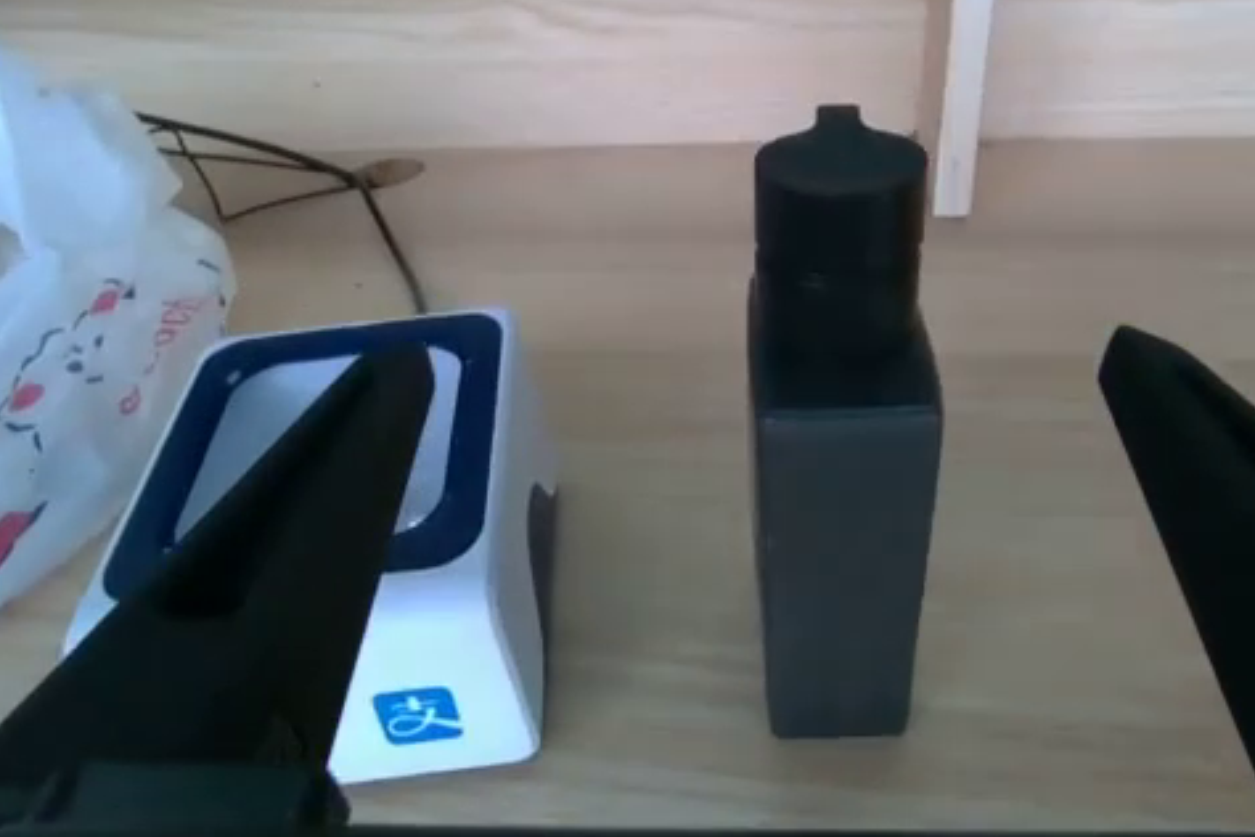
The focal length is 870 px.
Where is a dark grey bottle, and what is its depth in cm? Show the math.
Location: (845, 528)
Endpoints: (753, 425), (941, 418)
Apparent size = √((941 - 753)² + (425 - 418)²) = 188 px
Actual size ≈ 3.2 cm
Distance from the camera = focal length · actual size / apparent size = 870 · 3.2 / 188 = 14.8 cm
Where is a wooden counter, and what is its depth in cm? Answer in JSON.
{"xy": [1137, 290], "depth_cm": 35.5}
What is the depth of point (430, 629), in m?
0.178
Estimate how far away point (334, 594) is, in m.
0.088
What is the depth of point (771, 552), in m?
0.167
